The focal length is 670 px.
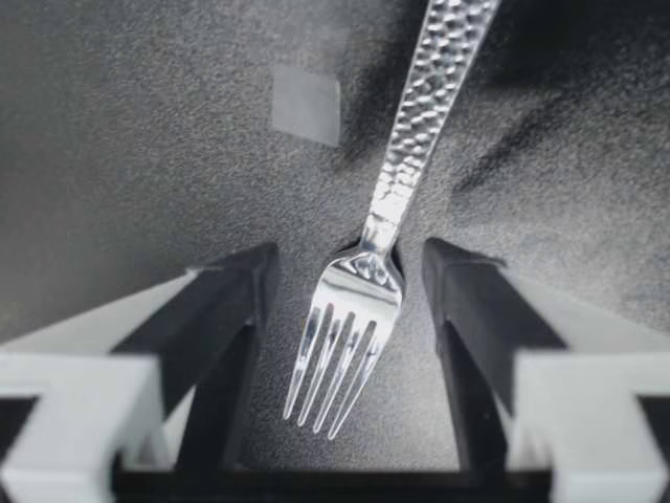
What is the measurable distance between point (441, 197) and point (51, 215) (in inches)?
5.26

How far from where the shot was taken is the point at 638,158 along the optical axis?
0.430 ft

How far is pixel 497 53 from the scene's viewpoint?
12.9 centimetres

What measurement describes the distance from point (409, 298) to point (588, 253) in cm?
4.9

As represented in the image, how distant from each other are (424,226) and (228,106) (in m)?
0.06

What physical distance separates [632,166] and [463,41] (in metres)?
0.04

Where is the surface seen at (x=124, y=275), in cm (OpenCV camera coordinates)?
(-7.0, 0.5, 22.6)

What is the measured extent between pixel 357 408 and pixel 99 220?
103 mm

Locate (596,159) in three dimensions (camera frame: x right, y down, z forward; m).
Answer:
(0.053, -0.020, 0.134)

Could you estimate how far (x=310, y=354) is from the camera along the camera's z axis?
20.7cm

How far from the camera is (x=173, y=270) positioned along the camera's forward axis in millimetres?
213

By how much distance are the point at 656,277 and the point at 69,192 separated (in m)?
0.17

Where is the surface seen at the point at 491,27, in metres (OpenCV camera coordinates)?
(0.030, -0.045, 0.127)

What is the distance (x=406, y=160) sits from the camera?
0.475 ft

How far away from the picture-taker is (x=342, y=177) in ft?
0.53

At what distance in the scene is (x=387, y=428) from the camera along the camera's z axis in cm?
22.2

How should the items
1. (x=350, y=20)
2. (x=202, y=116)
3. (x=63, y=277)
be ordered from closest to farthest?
(x=350, y=20), (x=202, y=116), (x=63, y=277)

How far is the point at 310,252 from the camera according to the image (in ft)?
0.60

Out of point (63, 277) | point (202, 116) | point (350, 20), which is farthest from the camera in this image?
point (63, 277)

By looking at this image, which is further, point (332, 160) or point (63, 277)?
point (63, 277)

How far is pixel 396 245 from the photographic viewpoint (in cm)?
17.1

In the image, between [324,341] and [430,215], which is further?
[324,341]

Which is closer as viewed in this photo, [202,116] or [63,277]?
[202,116]
